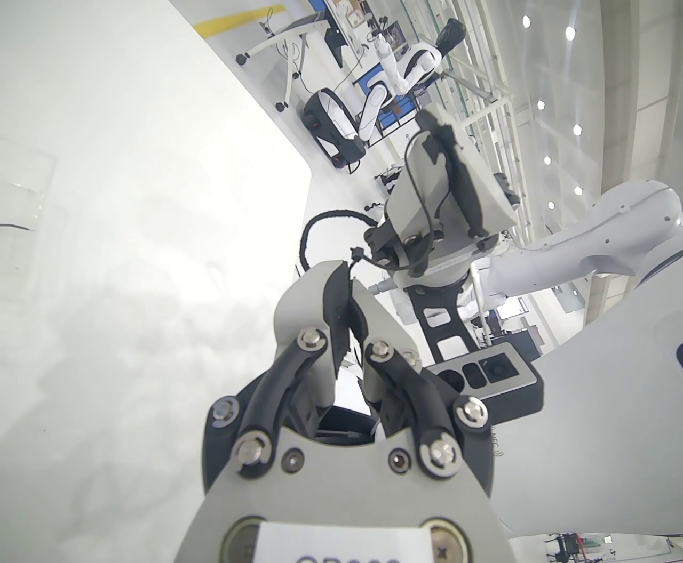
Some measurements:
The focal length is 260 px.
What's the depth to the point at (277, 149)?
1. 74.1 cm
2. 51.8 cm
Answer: 2. 51.8 cm
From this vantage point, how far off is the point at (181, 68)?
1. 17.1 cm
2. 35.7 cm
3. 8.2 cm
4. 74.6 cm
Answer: 2. 35.7 cm
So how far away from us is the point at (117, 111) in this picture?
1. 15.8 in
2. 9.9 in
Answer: 2. 9.9 in
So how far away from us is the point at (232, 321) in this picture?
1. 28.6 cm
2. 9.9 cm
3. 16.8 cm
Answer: 1. 28.6 cm
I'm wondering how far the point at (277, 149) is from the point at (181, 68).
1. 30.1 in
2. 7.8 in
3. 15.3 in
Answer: 2. 7.8 in
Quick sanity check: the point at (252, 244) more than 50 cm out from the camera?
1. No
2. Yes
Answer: 1. No
